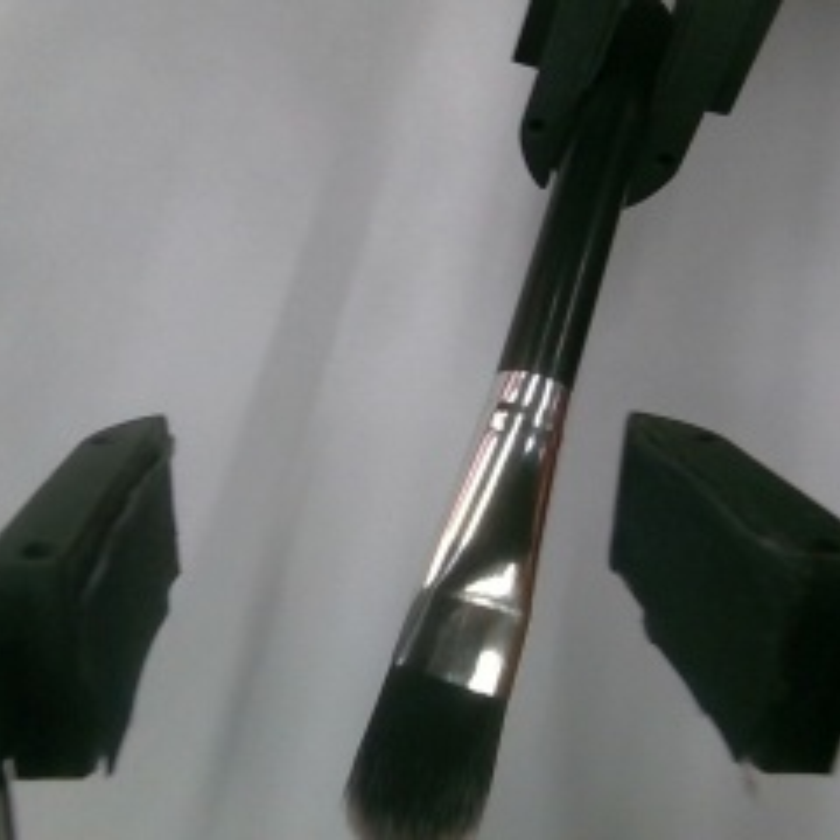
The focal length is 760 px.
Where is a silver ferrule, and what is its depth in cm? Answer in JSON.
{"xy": [463, 631], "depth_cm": 10.6}
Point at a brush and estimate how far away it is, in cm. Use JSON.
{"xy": [428, 750], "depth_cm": 10.4}
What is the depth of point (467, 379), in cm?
18.9
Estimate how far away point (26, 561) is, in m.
0.066
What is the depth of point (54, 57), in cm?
21.1
